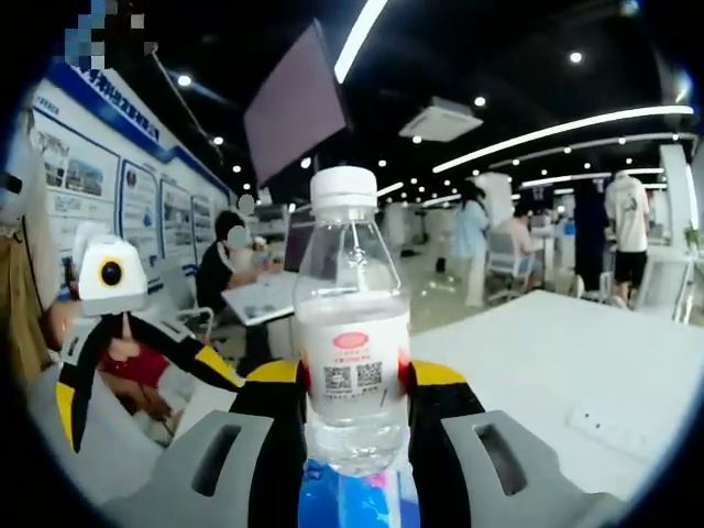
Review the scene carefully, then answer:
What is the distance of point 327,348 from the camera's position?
89 mm

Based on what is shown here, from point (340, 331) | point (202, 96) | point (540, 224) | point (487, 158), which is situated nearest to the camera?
point (340, 331)

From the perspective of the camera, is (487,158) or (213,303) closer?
(213,303)

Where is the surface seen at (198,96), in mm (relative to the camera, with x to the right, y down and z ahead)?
(-1836, -1904, 1735)

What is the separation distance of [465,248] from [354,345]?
283.0 cm

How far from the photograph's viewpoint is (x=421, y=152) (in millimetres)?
3953

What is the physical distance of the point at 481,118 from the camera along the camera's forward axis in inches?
97.14

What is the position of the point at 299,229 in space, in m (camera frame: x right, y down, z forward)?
(-0.185, -0.100, 0.744)

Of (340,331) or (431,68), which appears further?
(431,68)

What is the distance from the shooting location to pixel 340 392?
88mm

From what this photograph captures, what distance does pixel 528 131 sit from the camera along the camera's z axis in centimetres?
263.3

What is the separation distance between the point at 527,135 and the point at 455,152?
4.868 ft

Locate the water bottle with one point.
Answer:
(352, 330)

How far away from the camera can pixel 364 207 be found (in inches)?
4.12

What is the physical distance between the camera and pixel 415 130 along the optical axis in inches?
115.79

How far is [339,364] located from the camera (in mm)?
88

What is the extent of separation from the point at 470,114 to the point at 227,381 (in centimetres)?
343.4

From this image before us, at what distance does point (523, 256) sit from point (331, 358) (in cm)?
292.9
